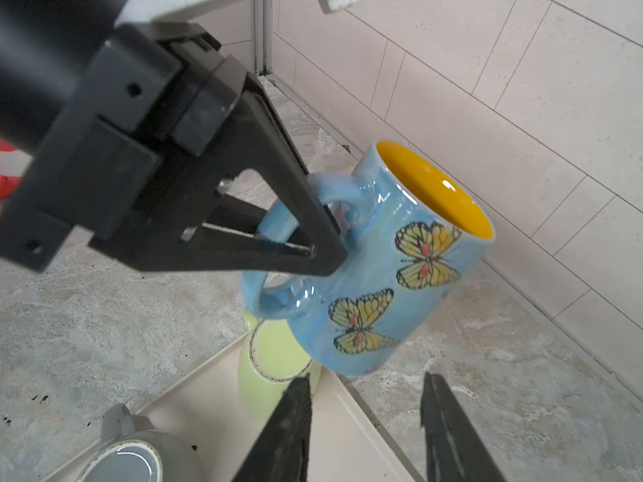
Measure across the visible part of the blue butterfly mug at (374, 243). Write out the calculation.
Physical size ≈ 13.2 cm
Opposite edges: (301, 344), (432, 165)
Size in the image = √((432 − 301)² + (344 − 165)²) = 222 px
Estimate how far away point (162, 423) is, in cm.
32.9
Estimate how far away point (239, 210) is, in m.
0.16
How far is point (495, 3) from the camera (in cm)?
40.8
